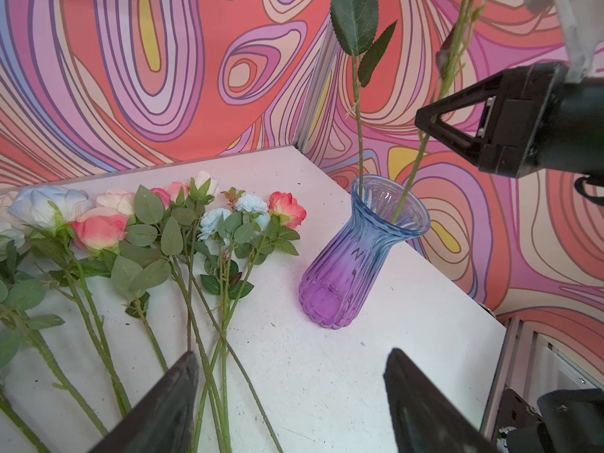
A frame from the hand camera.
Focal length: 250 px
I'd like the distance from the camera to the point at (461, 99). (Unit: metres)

Approx. 0.218 metres.

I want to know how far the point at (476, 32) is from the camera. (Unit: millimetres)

Approx. 502 millimetres.

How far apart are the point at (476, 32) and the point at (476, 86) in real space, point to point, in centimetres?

Approx. 43.7 centimetres.

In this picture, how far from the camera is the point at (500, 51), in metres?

Approx. 0.488 metres.

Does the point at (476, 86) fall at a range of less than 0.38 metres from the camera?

Yes.

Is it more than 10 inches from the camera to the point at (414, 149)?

Yes.

